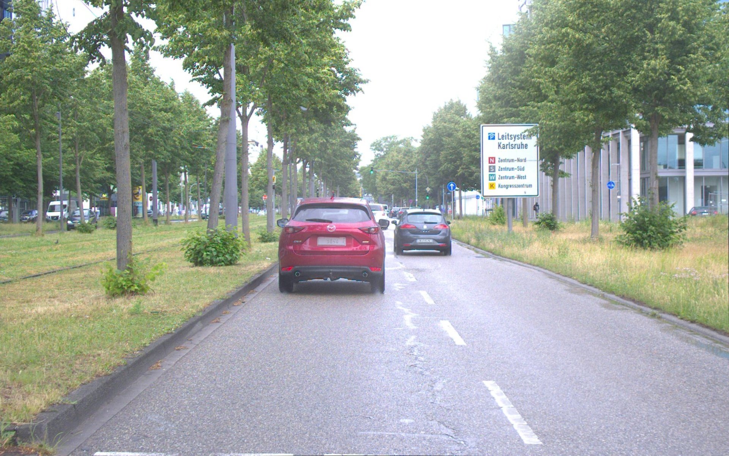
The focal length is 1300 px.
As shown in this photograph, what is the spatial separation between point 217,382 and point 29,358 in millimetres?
1567

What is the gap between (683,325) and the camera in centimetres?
1789

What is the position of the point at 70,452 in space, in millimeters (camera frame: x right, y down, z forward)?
(-1746, 1362, 7790)

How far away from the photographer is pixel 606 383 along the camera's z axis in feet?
36.9

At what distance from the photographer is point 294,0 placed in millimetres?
29308

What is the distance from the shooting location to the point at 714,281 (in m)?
20.6

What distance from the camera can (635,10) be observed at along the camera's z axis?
3762 centimetres

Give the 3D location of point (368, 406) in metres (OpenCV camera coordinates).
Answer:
(0.05, 1.40, 10.00)

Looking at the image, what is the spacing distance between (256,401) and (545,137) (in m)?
44.5

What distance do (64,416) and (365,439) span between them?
1.95 meters

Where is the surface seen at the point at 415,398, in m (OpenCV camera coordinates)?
(0.43, 1.39, 10.35)

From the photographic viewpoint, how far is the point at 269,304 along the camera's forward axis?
19.4m

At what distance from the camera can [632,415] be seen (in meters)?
9.76

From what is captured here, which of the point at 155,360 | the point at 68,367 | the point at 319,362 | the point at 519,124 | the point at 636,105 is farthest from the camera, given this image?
the point at 519,124

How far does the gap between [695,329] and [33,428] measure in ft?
36.2

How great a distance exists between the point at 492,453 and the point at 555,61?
4118cm

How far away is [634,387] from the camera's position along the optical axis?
11.1 meters

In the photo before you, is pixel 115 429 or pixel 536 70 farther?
pixel 536 70

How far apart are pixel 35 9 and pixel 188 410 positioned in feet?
166

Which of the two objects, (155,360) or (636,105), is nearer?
(155,360)

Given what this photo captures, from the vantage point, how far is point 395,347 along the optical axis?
1432cm

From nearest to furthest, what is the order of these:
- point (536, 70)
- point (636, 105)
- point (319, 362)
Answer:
point (319, 362), point (636, 105), point (536, 70)

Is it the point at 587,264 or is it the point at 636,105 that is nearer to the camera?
the point at 587,264
